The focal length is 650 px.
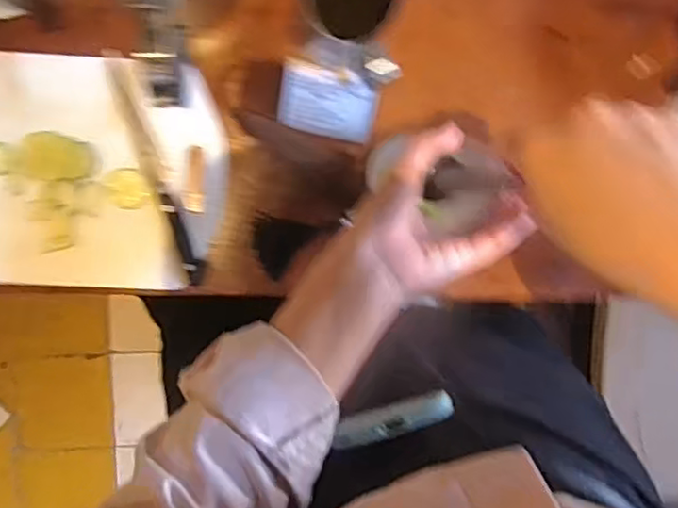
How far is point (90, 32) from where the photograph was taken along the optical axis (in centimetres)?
60.8

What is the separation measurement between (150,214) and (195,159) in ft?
0.221

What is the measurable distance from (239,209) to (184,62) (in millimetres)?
147

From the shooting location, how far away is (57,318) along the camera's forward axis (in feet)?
4.402

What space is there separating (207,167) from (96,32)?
6.87 inches

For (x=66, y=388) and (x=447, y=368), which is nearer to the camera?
(x=447, y=368)

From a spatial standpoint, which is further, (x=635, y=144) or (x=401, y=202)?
(x=401, y=202)

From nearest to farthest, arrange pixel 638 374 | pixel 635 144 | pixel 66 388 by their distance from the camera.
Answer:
pixel 635 144
pixel 638 374
pixel 66 388

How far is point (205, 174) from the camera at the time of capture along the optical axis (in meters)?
0.608

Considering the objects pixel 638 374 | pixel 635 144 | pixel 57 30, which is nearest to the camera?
pixel 635 144

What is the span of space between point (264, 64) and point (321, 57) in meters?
0.056

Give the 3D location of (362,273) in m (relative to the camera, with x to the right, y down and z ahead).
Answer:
(0.013, 0.012, 0.388)

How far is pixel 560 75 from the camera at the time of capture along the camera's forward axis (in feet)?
2.083

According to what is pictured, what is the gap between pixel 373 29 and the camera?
0.518 metres

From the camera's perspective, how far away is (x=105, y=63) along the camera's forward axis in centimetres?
58.2

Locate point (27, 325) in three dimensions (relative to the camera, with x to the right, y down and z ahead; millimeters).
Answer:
(-669, 155, 1339)

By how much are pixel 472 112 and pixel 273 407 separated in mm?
388

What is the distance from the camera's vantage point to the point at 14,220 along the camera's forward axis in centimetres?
60.0

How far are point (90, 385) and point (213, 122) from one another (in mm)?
991

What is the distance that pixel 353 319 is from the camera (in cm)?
38.9

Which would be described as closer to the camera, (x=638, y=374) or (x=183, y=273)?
(x=183, y=273)

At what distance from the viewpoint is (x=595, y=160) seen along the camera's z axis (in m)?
0.280

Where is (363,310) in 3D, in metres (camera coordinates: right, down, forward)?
(0.014, 0.034, 0.392)
